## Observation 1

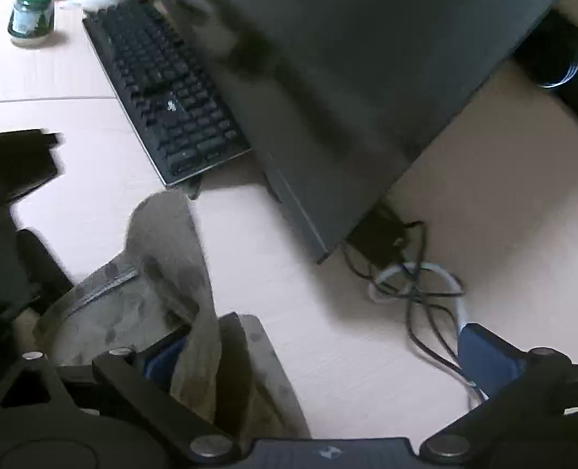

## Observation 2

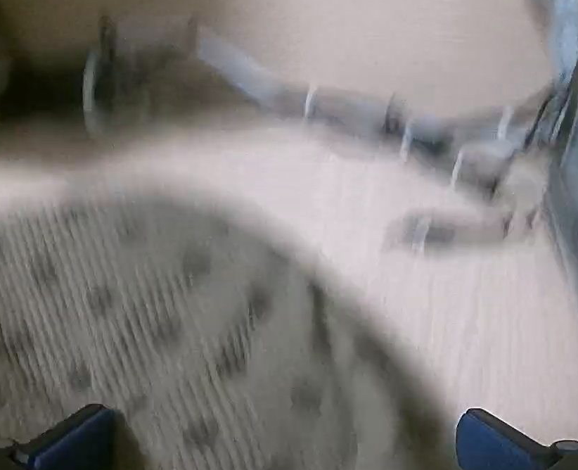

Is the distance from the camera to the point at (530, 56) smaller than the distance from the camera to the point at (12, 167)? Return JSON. {"answer": true}
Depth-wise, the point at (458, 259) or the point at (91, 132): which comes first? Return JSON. {"answer": "point at (458, 259)"}
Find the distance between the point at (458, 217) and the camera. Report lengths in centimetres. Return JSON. {"answer_cm": 30}
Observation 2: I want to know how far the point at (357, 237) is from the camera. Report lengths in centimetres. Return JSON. {"answer_cm": 29}
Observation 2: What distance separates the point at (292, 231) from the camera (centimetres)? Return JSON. {"answer_cm": 29}
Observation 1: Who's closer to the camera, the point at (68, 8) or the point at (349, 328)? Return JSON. {"answer": "point at (349, 328)"}
